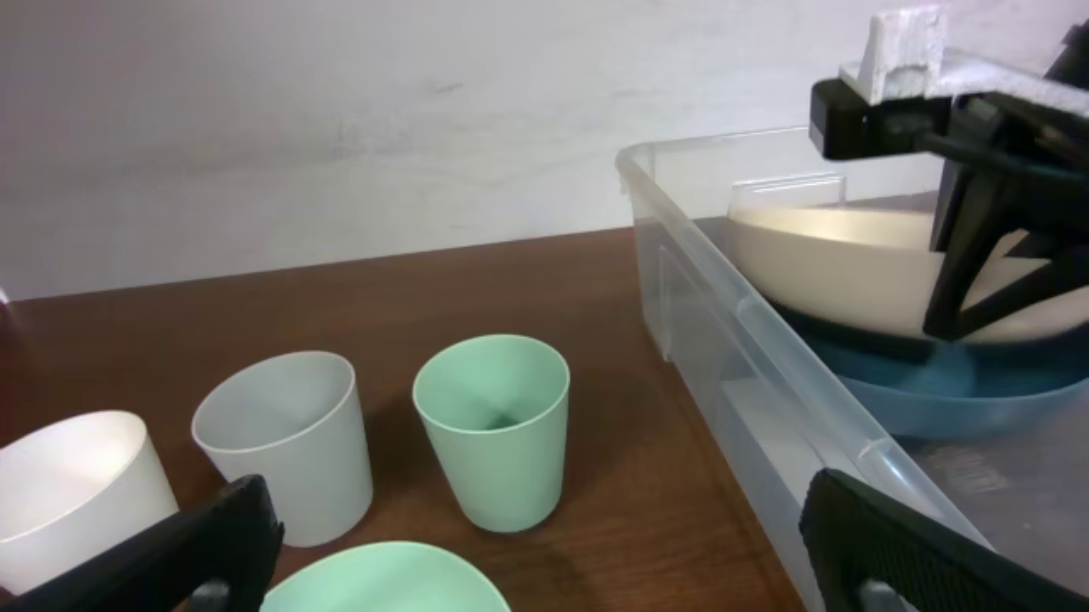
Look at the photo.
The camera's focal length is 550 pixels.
Query: How long does the mint-green cup seen at (x=494, y=383) measure from end to end?
Result: Approximately 10.1 cm.
Query: Is the breadth of the mint-green cup seen at (x=494, y=383) smaller than 5 cm? (yes/no)
Result: No.
Query: Measure the straight-line distance from the mint-green cup seen at (x=494, y=383) to the white cup seen at (x=278, y=422).
Result: approx 12.4 cm
